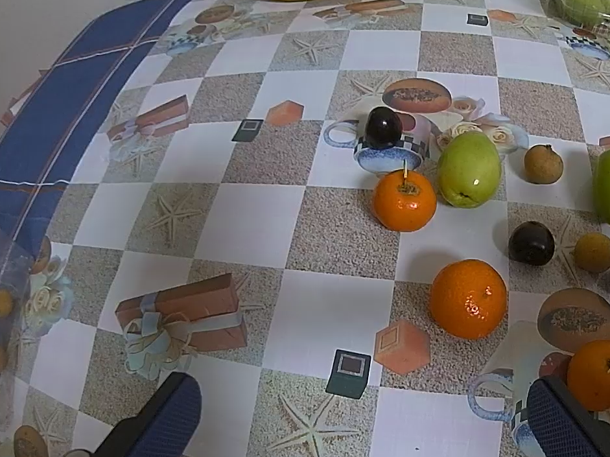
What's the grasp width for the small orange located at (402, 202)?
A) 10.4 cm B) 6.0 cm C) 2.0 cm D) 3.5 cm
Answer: D
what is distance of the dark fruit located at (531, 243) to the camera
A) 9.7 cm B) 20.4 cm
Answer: B
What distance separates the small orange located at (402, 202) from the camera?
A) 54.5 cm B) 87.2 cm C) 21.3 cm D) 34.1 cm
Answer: C
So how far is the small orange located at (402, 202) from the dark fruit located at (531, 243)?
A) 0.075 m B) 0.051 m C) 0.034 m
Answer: A
